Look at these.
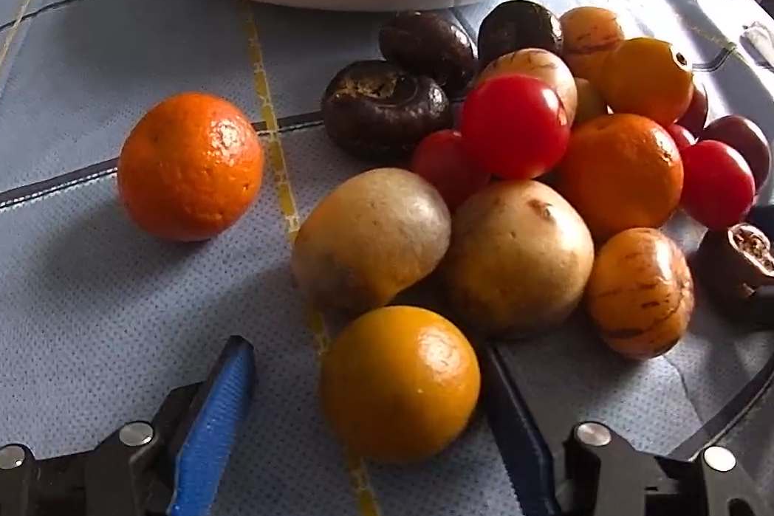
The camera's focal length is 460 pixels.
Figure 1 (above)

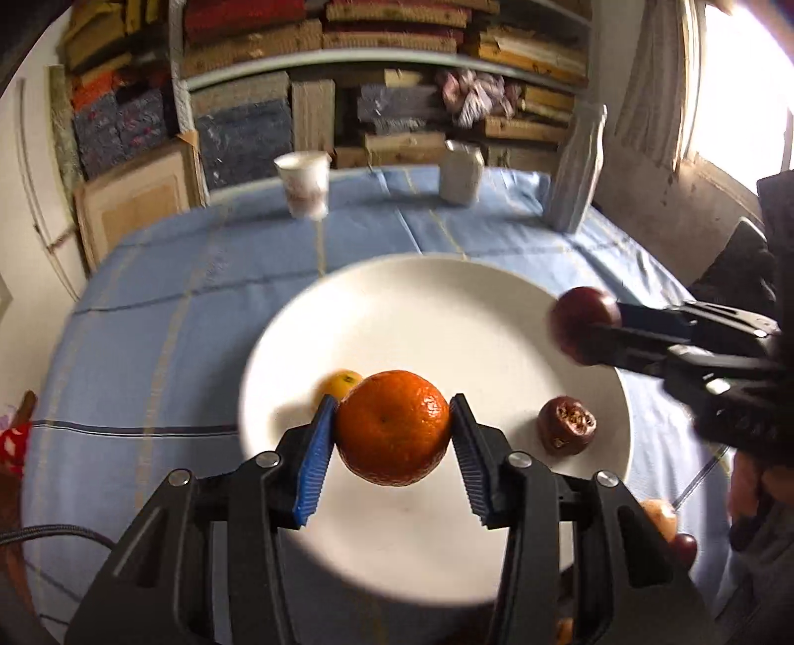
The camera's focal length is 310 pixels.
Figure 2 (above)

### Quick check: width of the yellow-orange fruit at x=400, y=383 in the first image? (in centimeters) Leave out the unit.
3.6

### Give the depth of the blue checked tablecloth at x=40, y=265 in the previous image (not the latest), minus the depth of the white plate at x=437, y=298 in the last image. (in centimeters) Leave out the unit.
-12.7

